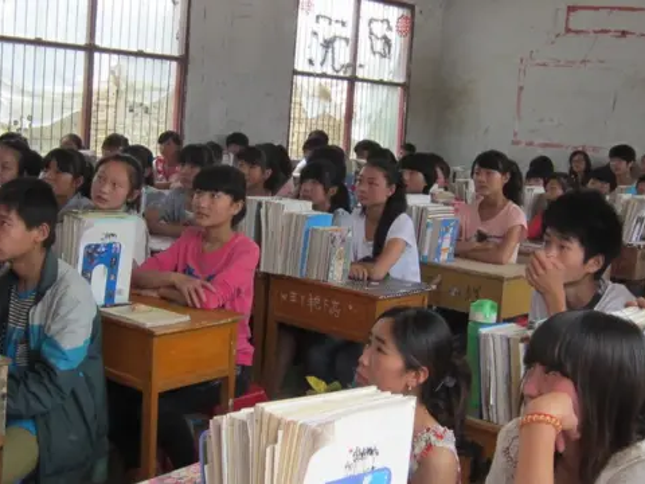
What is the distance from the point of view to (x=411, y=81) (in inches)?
396

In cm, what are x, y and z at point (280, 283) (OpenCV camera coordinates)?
(-19, 19, 406)

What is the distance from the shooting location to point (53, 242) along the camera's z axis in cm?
268

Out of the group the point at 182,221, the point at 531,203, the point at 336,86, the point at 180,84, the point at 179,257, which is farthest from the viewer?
the point at 336,86

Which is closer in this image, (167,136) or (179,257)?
(179,257)

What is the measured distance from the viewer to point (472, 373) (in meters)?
2.23

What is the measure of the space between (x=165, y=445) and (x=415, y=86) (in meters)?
7.69

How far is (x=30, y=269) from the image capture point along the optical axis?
2.60 m

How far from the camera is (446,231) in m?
4.56

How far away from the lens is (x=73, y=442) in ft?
8.29

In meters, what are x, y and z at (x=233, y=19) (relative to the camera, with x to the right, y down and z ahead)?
(-0.80, -1.99, 8.03)

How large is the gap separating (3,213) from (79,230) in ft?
1.10

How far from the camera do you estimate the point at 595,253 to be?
248 cm

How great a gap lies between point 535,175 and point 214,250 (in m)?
5.20

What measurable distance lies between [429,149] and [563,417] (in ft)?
29.9

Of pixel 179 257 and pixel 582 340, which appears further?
pixel 179 257

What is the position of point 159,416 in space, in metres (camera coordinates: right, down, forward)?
(-0.54, 0.58, 2.98)

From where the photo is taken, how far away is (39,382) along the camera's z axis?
95.9 inches

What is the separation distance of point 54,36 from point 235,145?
171cm

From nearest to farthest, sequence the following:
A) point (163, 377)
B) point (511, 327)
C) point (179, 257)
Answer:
point (511, 327) < point (163, 377) < point (179, 257)

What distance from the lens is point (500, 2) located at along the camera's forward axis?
32.3 feet

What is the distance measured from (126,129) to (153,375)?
509 centimetres

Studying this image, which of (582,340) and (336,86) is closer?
(582,340)
